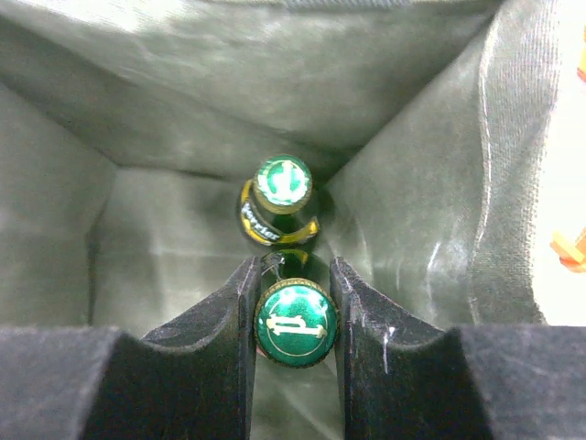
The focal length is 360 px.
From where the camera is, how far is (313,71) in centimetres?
14.7

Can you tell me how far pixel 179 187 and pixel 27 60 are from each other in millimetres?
190

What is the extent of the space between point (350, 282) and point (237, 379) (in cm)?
4.5

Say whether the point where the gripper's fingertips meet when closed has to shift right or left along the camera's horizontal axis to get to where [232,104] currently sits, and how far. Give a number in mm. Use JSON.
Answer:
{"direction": "left", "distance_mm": 33}

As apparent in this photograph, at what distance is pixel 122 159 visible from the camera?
0.301 metres

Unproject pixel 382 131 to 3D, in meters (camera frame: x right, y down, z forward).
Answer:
(0.044, -0.049, 0.190)

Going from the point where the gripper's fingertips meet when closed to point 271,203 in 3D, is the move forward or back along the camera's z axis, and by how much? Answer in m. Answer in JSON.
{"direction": "forward", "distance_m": 0.023}

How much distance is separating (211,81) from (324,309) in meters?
0.109

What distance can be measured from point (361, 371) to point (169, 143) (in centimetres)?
24.2

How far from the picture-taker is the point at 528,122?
90 millimetres

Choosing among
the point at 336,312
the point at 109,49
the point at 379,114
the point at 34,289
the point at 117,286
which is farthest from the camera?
the point at 117,286

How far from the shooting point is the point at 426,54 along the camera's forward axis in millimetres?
131

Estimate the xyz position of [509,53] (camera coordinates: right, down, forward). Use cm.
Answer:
(5.7, -4.7, 9.7)

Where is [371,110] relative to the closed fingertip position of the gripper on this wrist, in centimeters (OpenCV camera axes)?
(3.7, -7.2, 2.6)

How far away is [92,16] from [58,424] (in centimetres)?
13.5

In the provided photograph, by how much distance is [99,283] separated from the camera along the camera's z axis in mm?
337

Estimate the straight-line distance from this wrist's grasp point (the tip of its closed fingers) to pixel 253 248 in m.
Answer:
0.197

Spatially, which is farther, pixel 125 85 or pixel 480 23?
pixel 125 85

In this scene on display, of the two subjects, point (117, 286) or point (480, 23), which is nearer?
point (480, 23)

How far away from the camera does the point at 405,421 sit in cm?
5.4

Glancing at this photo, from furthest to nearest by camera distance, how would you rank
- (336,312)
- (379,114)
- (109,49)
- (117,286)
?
(117,286)
(379,114)
(109,49)
(336,312)

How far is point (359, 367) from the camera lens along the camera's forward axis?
7.4cm

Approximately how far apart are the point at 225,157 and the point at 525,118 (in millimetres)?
229

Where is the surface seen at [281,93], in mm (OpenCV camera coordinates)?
(-8, -60, 165)

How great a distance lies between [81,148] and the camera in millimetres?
256

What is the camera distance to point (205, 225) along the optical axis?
1.149 feet
